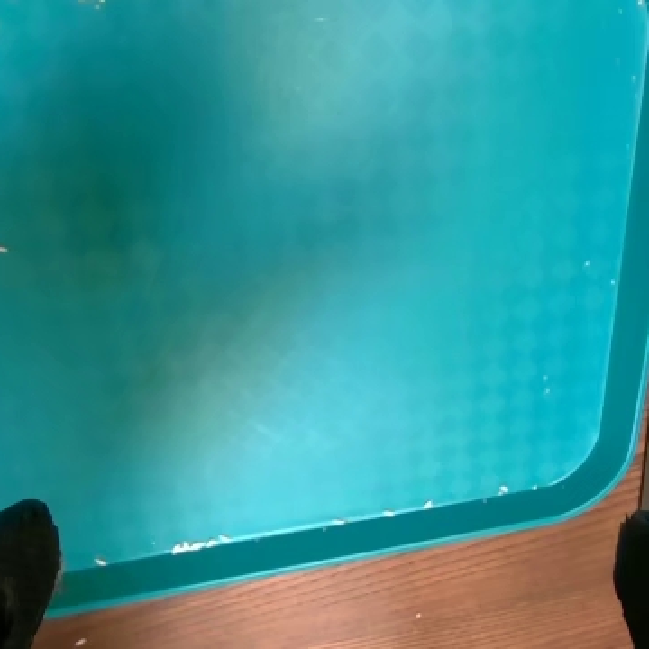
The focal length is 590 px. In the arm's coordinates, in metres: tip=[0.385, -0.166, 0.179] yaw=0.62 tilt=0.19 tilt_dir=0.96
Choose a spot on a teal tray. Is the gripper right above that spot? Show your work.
Teal tray: at (265, 253)
Going straight down, the gripper lands at: (265, 247)
Offset right in the picture ≈ 0.000 m
Offset up in the picture ≈ -0.003 m
Picture right, in the arm's axes = (cos(yaw), sin(yaw)) = (cos(0.62), sin(0.62)) = (0.814, 0.581)
Picture up, in the arm's axes = (-sin(yaw), cos(yaw)) = (-0.581, 0.814)
Move = offset right · picture right + offset up · picture up = 0.000 · (0.814, 0.581) + (-0.003) · (-0.581, 0.814) = (0.002, -0.002) m
New position = tip + move = (0.385, -0.166) + (0.002, -0.002) = (0.387, -0.168) m
Distance to move = √(0.002² + (-0.002)²) = 0.003 m
Lined up (within 0.02 m)? 0.003 < 0.02, so yes
